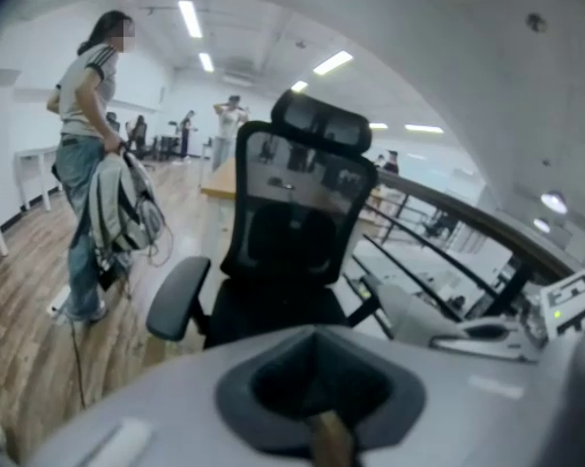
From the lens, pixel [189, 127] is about 4.48 metres away.
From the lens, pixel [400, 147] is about 4.54 metres away.
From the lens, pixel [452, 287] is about 2.73 metres away.
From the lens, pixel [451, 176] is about 3.43 metres away.
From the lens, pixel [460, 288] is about 2.77 metres away.
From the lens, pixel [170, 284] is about 0.32 metres away.
